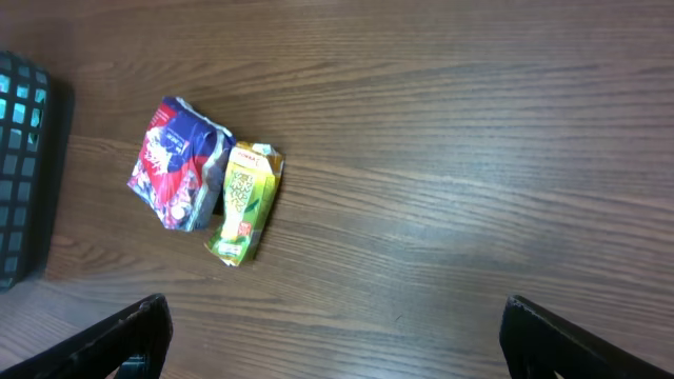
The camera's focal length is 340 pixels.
[request] Which way is the packet at [254, 172], left or right of the gripper jaws? Answer in a sentence.
[reply] To grasp the packet at [254, 172], the jaws have to slide left.
[request] How far is the packet at [254, 172] beyond where the jaws currently end, along the gripper axis? Answer in a sentence.
[reply] The forward distance from the fingertips along the gripper's pointing direction to the packet at [254, 172] is 28.3 cm.
